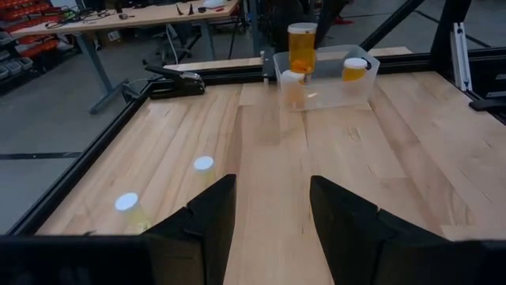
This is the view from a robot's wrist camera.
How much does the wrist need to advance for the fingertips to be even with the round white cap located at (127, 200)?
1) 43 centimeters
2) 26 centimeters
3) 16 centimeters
3)
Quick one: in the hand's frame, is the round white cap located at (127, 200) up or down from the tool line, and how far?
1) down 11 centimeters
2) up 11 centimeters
1)
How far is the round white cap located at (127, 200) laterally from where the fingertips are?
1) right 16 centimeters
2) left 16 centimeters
2)
